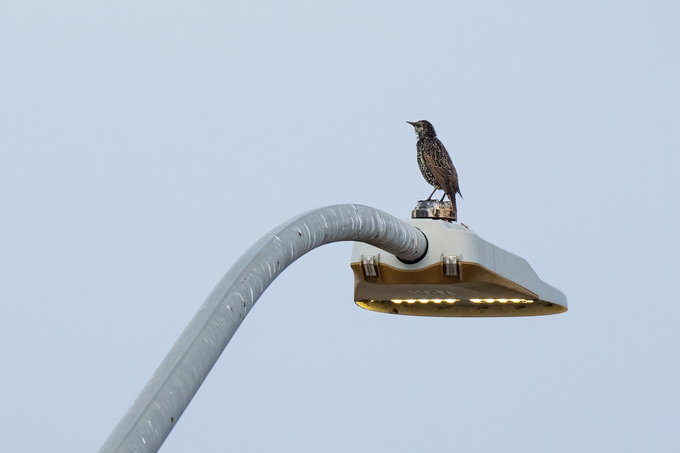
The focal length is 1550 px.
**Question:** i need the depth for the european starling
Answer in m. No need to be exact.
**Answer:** 3.3 m

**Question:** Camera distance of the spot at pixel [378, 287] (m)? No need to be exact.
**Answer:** 2.9 m

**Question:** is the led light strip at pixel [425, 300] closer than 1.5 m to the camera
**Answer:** no

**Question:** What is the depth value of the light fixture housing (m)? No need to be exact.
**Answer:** 2.8 m

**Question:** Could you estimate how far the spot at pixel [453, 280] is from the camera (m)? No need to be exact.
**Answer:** 2.8 m

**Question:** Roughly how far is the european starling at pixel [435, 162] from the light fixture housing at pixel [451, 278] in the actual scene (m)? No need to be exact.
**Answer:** 0.5 m

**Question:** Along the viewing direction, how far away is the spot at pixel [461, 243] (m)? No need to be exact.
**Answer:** 2.8 m

